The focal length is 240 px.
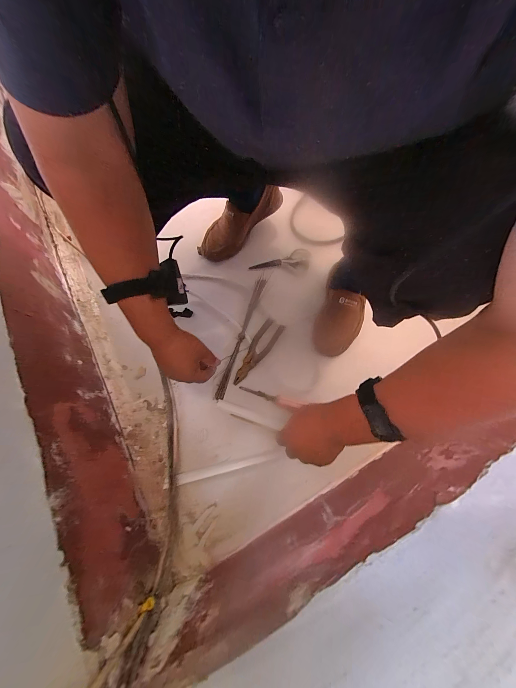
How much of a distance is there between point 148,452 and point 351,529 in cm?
36.7

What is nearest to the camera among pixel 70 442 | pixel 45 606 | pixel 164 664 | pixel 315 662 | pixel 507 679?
pixel 507 679

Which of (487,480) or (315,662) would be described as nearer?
(315,662)

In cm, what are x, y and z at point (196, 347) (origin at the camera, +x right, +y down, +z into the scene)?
(-10.2, 0.6, 39.4)

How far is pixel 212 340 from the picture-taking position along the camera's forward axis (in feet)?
1.793

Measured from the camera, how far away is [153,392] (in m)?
0.495

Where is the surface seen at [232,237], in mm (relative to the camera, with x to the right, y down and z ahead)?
(-61, -253, 558)

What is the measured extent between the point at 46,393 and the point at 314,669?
1.356 ft

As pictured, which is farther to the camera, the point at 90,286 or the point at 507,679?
the point at 90,286

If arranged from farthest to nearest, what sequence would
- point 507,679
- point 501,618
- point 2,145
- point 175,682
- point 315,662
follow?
point 2,145 → point 175,682 → point 315,662 → point 501,618 → point 507,679

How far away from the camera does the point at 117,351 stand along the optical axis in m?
0.519

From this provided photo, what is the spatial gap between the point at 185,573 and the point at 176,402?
28.0cm

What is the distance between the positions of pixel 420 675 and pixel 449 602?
5.0 centimetres

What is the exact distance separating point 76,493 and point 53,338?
25.9cm

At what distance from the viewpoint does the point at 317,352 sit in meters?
0.526

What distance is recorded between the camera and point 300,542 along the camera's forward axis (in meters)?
0.344

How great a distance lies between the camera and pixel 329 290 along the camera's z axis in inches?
20.76

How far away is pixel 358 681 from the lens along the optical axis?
5.88 inches

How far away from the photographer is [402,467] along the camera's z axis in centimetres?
38.9

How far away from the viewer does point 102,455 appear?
384 mm

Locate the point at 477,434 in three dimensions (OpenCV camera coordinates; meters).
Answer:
(0.325, 0.134, 0.350)

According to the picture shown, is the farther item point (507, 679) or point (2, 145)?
point (2, 145)

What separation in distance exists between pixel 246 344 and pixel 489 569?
442 mm
